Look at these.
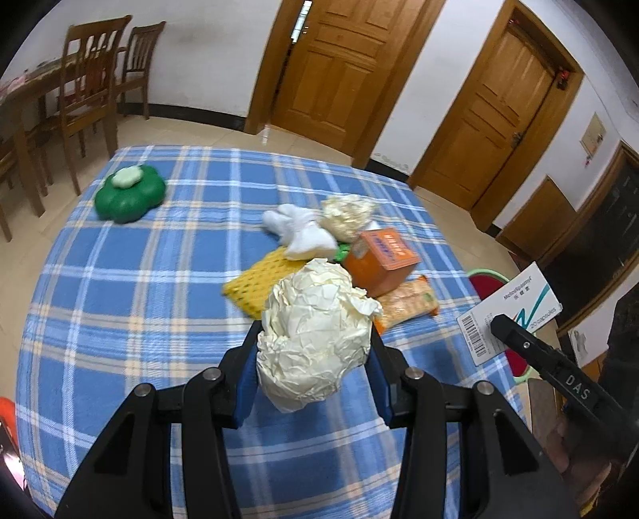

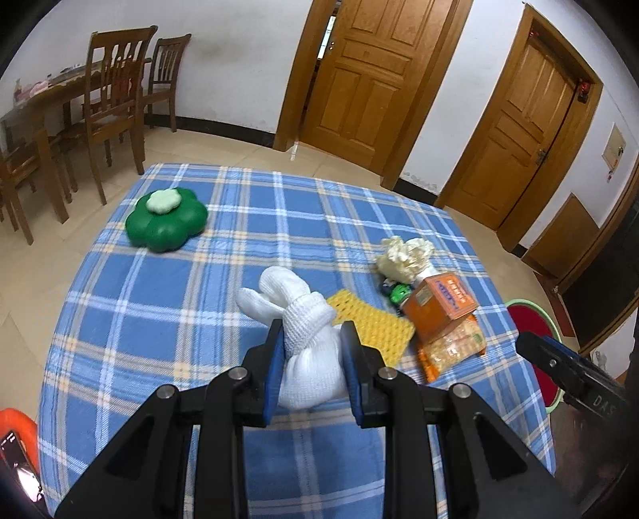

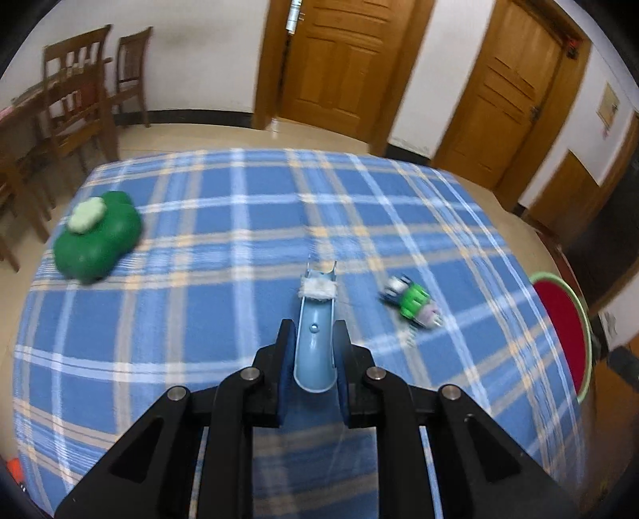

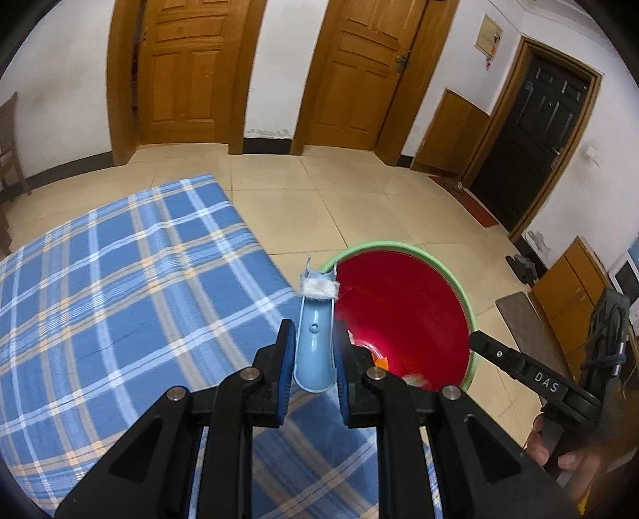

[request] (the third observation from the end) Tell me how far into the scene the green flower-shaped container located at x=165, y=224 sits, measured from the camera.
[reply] 20.7 cm
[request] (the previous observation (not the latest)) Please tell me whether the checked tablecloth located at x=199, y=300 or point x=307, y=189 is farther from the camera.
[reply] point x=307, y=189
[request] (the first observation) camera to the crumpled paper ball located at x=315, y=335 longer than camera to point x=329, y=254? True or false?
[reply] false
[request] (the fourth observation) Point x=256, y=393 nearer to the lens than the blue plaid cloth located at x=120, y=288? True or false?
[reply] true
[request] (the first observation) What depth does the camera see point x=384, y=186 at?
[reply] 43.7 cm
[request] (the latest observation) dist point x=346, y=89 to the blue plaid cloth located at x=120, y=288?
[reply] 202.1 cm
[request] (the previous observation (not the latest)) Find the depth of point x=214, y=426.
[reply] 5.0 cm
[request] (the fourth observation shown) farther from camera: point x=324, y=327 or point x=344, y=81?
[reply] point x=344, y=81
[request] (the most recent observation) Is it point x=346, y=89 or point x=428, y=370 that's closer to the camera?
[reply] point x=428, y=370
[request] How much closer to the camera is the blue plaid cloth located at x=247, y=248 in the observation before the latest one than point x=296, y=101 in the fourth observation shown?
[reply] 119.1 cm
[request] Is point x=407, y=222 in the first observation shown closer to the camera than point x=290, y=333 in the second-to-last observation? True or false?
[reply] false
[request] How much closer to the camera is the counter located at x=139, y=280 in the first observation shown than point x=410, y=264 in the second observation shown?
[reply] 4.4 cm
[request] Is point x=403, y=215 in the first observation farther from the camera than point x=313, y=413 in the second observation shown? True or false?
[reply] true
